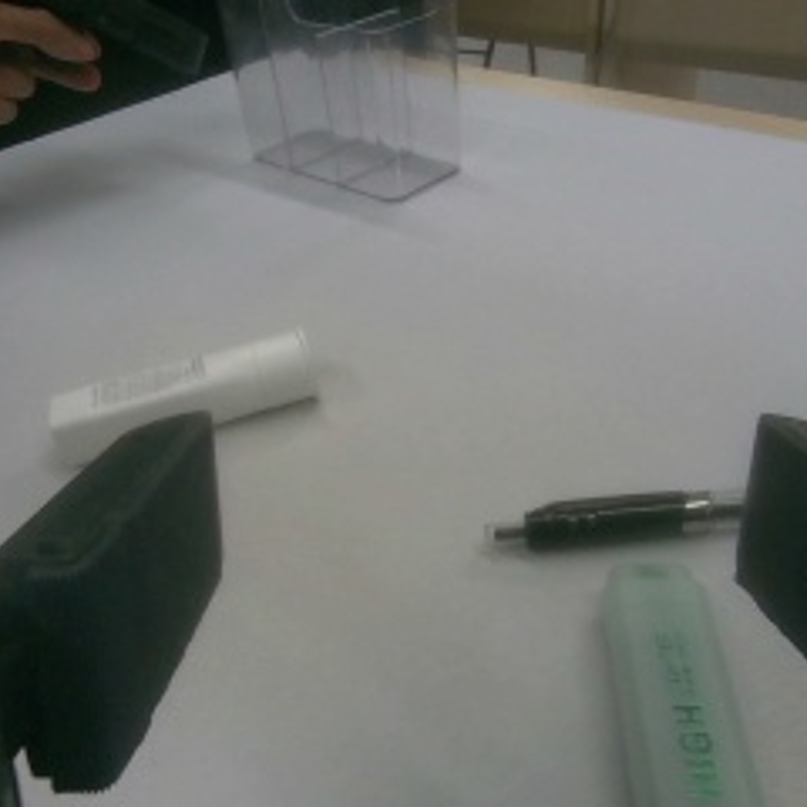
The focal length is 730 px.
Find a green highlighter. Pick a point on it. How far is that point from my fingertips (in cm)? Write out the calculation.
Where the fingertips would meet: at (470, 446), depth ≈ 11.2 cm
Green highlighter: at (684, 707), depth ≈ 15.4 cm
Forward = object depth − fingertip depth = 15.4 − 11.2 = 4.2 cm
Right of the fingertips ≈ 4.8 cm
Down from the fingertips ≈ 5.8 cm
Straight-line distance = √(forward² + right² + down²) = √(4.2² + 4.8² + 5.8²) = 8.6 cm
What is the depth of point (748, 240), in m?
0.335
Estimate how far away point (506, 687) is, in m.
0.177
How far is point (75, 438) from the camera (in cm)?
23.9
